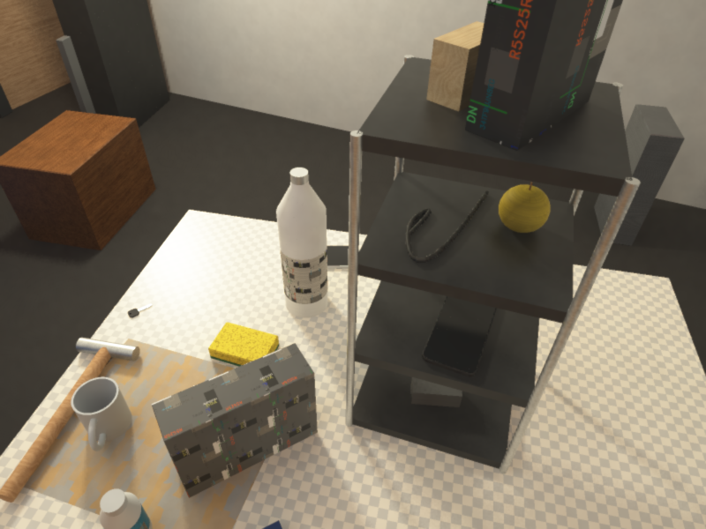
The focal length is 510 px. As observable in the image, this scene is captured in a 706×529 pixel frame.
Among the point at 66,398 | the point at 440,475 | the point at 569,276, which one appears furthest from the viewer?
the point at 66,398

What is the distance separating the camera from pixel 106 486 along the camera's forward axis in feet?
2.513

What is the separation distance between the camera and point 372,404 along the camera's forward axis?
0.860m

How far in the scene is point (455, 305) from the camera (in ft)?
2.585

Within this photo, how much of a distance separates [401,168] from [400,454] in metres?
0.448

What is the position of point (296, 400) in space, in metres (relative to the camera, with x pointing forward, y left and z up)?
(0.749, 0.082, -0.200)

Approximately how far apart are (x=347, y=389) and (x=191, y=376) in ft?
1.020

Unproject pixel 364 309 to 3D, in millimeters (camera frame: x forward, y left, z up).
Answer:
(1047, -23, -91)

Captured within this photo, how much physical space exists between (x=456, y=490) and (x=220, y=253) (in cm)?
71.0

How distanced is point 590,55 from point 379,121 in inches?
8.52

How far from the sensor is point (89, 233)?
88.56 inches

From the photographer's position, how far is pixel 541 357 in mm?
962

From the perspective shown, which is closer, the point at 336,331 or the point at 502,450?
the point at 502,450

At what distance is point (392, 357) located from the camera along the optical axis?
28.40 inches

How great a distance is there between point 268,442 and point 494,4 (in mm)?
648

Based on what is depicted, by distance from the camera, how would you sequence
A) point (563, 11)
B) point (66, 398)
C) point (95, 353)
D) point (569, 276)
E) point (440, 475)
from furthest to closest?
1. point (95, 353)
2. point (66, 398)
3. point (440, 475)
4. point (569, 276)
5. point (563, 11)

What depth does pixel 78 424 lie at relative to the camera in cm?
84.1

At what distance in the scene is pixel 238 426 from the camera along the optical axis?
71.1 centimetres

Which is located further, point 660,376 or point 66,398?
point 660,376

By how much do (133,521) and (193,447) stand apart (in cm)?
11.6

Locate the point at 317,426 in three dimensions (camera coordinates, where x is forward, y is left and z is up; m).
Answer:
(0.824, 0.058, -0.261)

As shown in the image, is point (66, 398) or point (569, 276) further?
point (66, 398)

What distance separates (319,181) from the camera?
9.122ft
